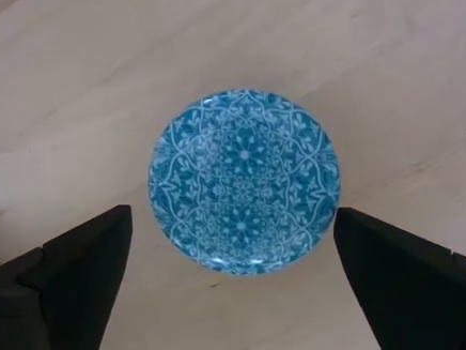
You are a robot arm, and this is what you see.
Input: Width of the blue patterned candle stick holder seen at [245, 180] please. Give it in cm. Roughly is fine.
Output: The blue patterned candle stick holder seen at [245, 180] is approximately 6 cm in width.
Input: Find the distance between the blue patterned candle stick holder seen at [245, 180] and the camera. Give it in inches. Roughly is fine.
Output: From where the picture was taken, the blue patterned candle stick holder seen at [245, 180] is about 4 in away.
